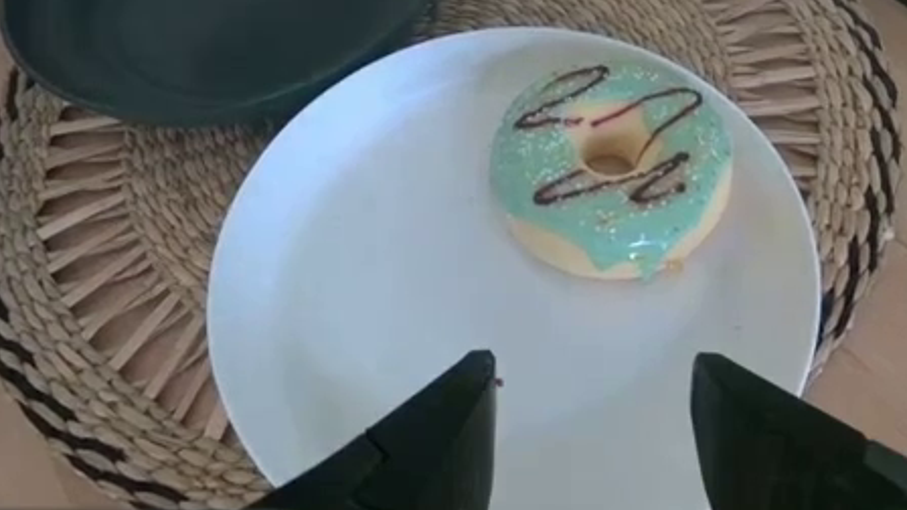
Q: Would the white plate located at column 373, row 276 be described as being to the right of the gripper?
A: No.
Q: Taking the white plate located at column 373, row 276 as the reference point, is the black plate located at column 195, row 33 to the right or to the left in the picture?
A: Left.
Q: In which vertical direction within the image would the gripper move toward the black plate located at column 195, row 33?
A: Up.
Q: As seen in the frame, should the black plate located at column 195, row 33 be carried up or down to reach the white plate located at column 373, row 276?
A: Down.
